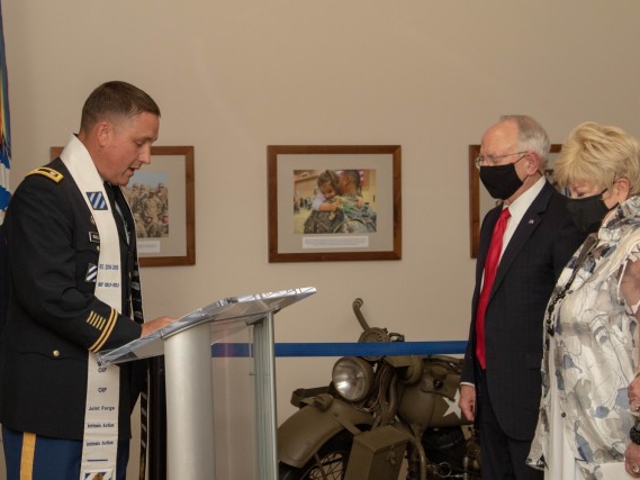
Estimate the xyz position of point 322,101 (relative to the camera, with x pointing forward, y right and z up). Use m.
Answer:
(5.32, 0.01, 0.77)

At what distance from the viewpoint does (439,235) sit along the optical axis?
18.1 ft

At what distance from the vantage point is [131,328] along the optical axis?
268 centimetres

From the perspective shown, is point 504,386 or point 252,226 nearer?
point 504,386

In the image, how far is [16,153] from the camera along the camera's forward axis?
198 inches

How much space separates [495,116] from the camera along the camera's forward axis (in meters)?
5.53

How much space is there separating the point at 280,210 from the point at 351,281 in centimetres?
57

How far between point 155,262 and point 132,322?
245 cm

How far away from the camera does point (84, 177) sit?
2851 mm

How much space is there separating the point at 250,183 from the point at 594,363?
287 cm

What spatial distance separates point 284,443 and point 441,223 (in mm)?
1753

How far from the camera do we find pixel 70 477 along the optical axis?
2.76 meters

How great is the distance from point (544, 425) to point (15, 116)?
332 cm

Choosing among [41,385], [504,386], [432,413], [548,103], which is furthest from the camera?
[548,103]

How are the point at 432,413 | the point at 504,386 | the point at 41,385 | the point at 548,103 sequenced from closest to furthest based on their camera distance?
the point at 41,385 → the point at 504,386 → the point at 432,413 → the point at 548,103

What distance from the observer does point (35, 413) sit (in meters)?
2.70

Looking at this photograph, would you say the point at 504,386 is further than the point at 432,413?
No

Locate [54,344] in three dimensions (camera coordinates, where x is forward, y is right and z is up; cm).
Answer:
(272, -75, -30)

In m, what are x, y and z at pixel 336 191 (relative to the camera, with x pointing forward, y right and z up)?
(5.34, 0.09, 0.27)

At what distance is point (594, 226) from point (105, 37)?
10.1 feet

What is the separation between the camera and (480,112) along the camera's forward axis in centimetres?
552

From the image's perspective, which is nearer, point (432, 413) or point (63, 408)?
point (63, 408)

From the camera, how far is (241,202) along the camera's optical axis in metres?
5.26
